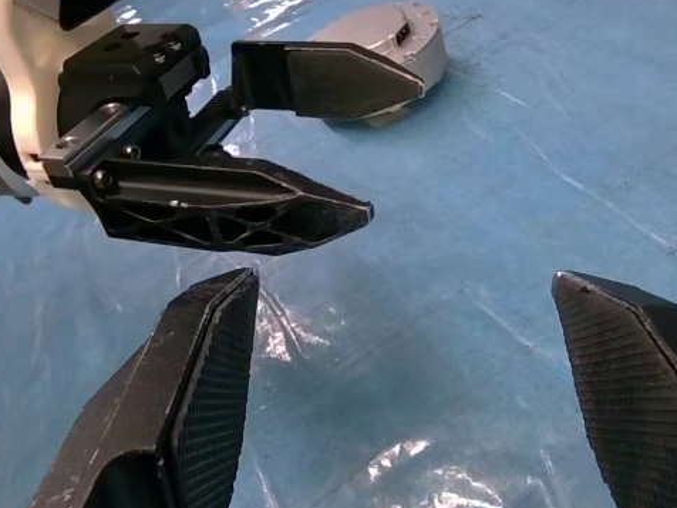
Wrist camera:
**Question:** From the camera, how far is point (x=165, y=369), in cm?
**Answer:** It's 7.2 cm away.

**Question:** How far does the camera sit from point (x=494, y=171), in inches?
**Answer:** I'd say 10.7 in.

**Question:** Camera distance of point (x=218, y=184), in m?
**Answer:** Looks like 0.149 m.

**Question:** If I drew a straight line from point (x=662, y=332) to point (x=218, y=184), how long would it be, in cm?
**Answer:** Best guess: 10.9 cm.

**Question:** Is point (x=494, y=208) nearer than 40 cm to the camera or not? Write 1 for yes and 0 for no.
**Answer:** 1

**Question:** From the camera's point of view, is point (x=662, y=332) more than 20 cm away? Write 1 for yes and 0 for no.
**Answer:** 0

